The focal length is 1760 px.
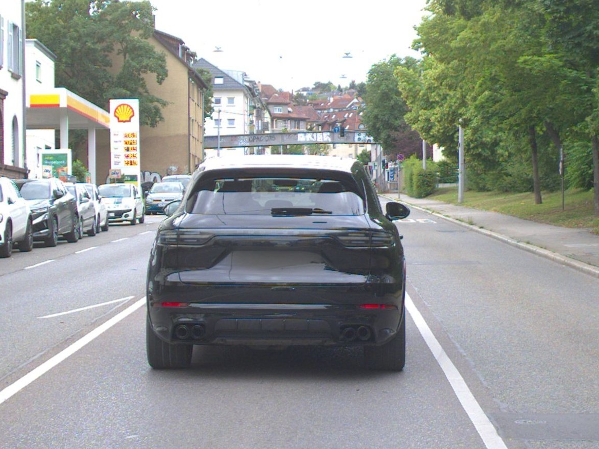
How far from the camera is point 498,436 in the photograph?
10413 mm

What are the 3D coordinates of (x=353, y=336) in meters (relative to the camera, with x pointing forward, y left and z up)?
(12.92, -0.40, -0.82)

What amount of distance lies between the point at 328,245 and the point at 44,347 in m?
3.99

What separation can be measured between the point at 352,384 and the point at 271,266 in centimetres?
114

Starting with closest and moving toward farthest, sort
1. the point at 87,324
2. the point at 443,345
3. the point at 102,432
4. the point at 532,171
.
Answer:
the point at 102,432
the point at 443,345
the point at 87,324
the point at 532,171

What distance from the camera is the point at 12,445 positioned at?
10.1 metres

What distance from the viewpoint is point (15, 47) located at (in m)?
57.6

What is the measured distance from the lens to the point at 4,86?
55.1 metres

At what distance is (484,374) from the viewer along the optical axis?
13.5 meters

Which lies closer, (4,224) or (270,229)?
(270,229)

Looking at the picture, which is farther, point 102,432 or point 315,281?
point 315,281

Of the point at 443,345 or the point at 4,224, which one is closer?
the point at 443,345

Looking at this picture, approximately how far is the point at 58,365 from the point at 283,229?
2.61 meters

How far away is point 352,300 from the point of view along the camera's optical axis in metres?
12.4

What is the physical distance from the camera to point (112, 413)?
1148 centimetres

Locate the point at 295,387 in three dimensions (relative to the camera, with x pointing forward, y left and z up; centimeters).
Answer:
(1261, 2, -116)

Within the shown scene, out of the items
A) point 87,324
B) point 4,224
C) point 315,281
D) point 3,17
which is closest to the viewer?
point 315,281

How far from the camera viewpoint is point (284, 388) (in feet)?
41.5

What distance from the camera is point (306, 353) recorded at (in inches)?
497

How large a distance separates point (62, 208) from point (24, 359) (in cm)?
2657

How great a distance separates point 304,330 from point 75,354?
3047mm

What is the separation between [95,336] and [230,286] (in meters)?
4.24

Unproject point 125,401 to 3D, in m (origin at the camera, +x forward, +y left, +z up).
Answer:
(11.79, 1.16, -1.17)
